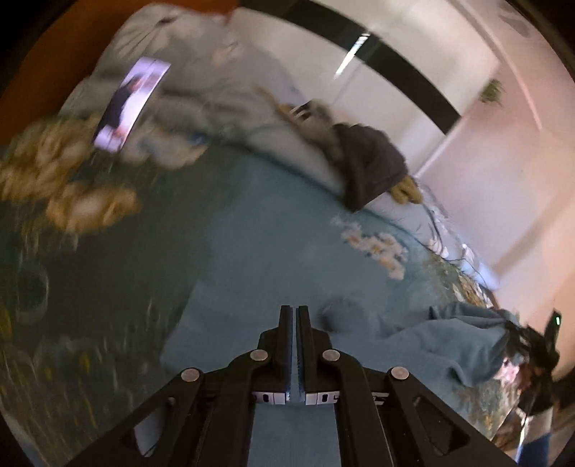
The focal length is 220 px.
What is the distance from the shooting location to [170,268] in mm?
191

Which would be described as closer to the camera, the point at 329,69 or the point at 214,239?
the point at 214,239

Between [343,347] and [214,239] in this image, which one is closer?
[343,347]

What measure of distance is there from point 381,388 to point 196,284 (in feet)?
0.592

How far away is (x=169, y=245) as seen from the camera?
0.205m

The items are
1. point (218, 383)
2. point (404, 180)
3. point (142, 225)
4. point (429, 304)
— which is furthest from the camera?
point (404, 180)

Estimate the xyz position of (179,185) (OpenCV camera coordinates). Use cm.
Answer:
(-15.4, -9.2, 26.9)

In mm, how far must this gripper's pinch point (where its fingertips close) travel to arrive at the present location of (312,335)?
39

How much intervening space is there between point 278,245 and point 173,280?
144 millimetres

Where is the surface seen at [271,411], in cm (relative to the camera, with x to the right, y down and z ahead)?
(-1.6, 13.2, 14.9)

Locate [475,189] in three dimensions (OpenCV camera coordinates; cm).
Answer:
(234.3, -79.9, 200.4)

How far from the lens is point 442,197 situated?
253.4 centimetres

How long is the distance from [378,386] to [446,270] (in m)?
0.719

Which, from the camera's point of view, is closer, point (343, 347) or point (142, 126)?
point (343, 347)

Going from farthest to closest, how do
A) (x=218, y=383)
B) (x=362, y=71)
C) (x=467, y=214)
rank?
(x=467, y=214), (x=362, y=71), (x=218, y=383)

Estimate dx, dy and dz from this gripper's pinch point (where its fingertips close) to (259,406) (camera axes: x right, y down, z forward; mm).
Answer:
(-26, 91, 17)

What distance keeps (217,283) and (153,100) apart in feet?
1.298

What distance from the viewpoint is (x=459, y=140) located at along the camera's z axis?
231.6 cm

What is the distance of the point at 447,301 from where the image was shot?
1.506 feet

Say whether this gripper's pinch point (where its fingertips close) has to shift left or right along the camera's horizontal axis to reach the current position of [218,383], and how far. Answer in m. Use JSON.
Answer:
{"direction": "left", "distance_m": 0.026}

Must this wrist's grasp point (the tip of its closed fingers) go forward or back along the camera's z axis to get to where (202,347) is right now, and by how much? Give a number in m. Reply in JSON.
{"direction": "forward", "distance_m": 0.029}

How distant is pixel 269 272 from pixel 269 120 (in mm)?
316

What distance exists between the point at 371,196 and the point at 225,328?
1.384 ft

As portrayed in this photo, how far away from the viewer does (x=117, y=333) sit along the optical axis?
12.5cm

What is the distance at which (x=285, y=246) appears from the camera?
0.969ft

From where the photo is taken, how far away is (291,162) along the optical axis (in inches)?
16.87

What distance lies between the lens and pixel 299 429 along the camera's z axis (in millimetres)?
146
